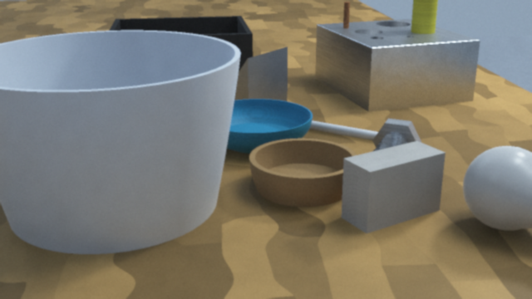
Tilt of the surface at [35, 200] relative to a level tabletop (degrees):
80
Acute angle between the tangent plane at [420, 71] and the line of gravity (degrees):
0
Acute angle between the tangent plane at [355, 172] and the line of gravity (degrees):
0
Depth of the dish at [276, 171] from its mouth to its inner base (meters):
0.018
